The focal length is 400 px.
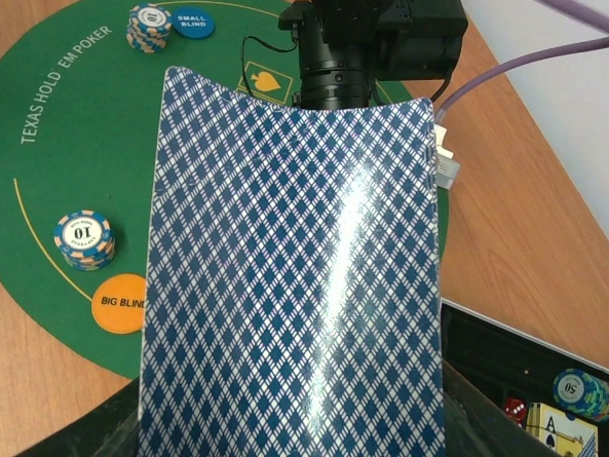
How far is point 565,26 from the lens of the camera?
0.54 meters

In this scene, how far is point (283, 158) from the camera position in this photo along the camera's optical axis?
0.08 metres

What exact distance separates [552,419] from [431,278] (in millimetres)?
383

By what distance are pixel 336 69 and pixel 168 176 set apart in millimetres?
260

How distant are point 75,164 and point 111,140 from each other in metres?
0.04

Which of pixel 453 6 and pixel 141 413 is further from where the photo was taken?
pixel 453 6

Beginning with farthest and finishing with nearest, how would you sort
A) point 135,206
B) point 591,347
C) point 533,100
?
point 533,100, point 591,347, point 135,206

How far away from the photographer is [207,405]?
6.7 centimetres

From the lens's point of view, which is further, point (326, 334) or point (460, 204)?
point (460, 204)

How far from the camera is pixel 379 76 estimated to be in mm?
332

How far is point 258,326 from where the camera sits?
7.4 centimetres

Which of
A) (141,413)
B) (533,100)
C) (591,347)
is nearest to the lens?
(141,413)

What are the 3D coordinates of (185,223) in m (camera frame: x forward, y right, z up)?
(0.074, -0.022, 0.001)

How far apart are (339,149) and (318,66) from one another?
24.6cm

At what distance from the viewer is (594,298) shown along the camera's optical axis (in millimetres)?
478

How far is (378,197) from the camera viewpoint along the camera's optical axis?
0.08m

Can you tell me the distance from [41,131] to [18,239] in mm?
106

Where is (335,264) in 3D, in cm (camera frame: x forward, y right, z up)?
(7.8, 0.6, -0.7)

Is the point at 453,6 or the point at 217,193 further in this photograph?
the point at 453,6

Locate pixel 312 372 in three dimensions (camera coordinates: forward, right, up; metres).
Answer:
(0.073, 0.001, -0.026)

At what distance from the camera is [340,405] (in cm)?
7.2

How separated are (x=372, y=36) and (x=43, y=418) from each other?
356 millimetres

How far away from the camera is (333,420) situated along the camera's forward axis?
0.07m
